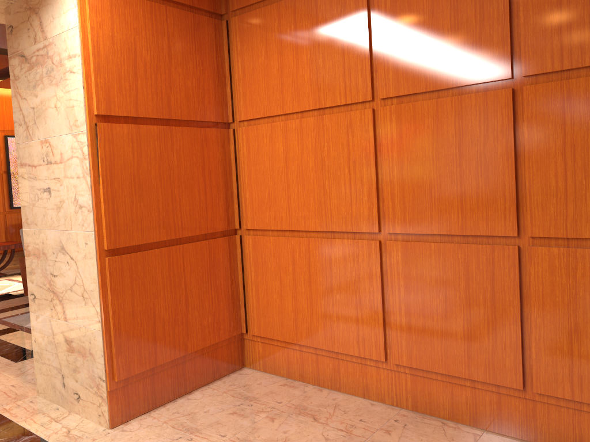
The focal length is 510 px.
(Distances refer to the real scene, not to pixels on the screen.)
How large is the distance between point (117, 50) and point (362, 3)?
1.50 meters

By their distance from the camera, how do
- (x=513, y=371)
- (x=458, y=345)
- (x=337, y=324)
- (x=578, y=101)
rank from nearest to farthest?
1. (x=578, y=101)
2. (x=513, y=371)
3. (x=458, y=345)
4. (x=337, y=324)

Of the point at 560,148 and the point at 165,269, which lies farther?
the point at 165,269

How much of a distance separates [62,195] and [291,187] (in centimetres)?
147

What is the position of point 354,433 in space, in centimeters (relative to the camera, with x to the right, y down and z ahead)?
(33, 131, 286)

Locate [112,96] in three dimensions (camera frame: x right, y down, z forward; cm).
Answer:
(-110, -63, 307)

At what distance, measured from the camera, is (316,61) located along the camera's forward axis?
3288mm

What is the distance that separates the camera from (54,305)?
11.1ft

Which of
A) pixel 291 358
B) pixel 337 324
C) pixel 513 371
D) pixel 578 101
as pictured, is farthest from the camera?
pixel 291 358

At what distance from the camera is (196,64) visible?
3.58 m

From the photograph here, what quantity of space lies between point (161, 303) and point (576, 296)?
94.4 inches

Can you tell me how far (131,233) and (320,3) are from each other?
1867 mm

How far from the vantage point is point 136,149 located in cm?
319

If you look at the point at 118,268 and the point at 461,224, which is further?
the point at 118,268

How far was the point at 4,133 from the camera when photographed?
10.0m

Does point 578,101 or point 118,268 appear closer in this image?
point 578,101

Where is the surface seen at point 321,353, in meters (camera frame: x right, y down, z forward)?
(0.18, 1.04, 3.46)

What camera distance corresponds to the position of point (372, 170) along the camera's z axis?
3092 mm

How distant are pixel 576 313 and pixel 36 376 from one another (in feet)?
11.4

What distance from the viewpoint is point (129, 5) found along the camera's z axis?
10.4 feet

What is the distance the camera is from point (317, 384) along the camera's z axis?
3.52m

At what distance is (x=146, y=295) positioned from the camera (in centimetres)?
324

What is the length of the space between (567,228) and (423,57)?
1.17m
